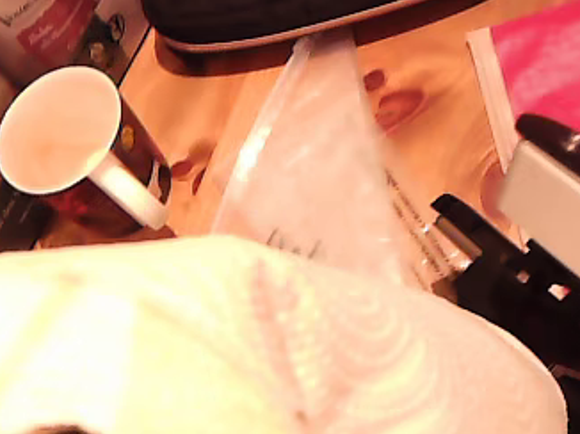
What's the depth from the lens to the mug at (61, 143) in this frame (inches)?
Close to 17.9 inches.
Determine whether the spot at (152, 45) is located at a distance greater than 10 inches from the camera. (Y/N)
Y.
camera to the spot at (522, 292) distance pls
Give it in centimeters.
I'd estimate 31.7 centimeters.
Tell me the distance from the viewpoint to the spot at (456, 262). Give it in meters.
I'd say 0.430 meters.
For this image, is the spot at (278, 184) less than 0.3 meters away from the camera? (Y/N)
N.
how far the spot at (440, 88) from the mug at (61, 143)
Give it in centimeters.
Approximately 21.9 centimeters.
